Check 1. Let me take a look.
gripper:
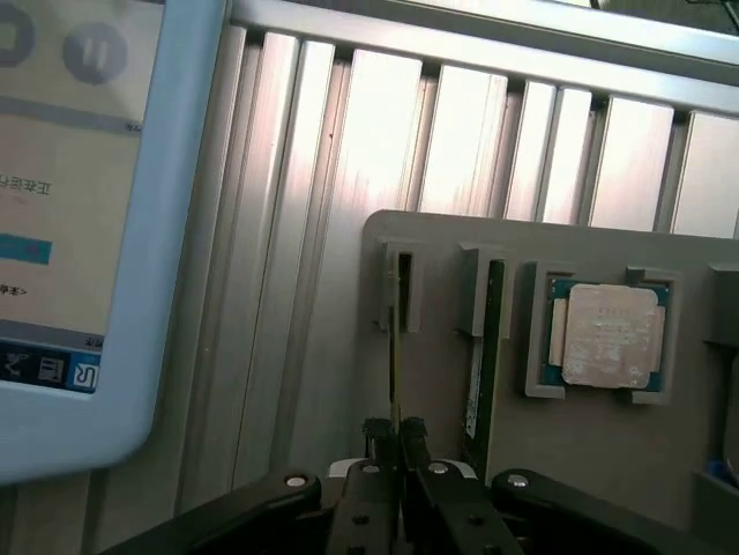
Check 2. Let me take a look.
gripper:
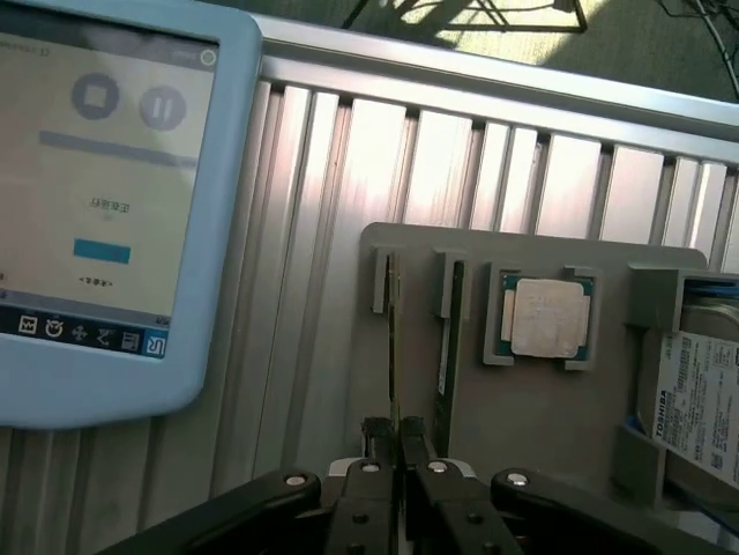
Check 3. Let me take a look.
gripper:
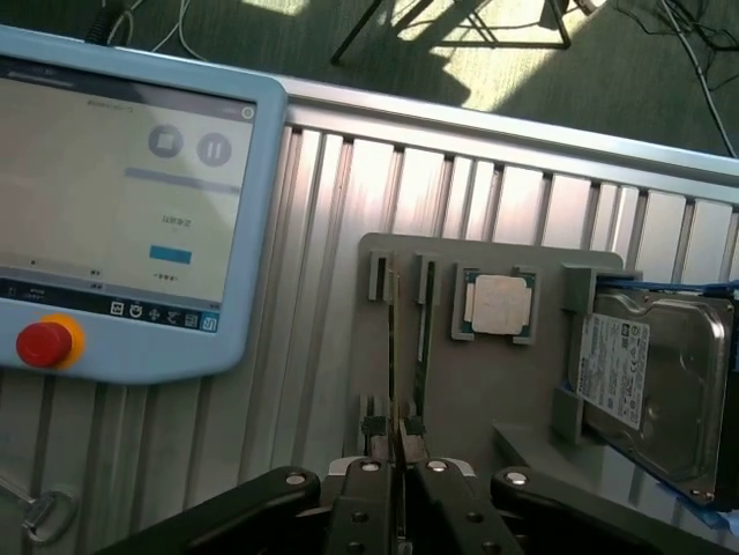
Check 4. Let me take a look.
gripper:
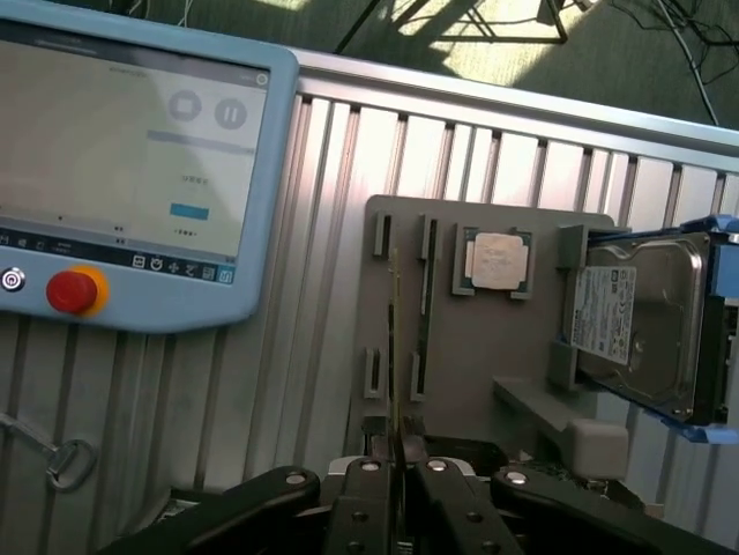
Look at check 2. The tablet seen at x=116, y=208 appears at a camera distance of 229 millimeters.
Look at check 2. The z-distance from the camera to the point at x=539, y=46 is 1083 millimeters.
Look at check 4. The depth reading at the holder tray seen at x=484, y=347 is 372 millimeters.
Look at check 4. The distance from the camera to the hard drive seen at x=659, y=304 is 255 millimeters.
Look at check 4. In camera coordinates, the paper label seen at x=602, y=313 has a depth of 312 millimeters.
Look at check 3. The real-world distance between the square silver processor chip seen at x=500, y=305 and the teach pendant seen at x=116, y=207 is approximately 283 millimeters.
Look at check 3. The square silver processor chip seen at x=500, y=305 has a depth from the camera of 337 millimeters.
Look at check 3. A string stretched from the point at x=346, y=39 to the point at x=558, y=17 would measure 541 millimeters.
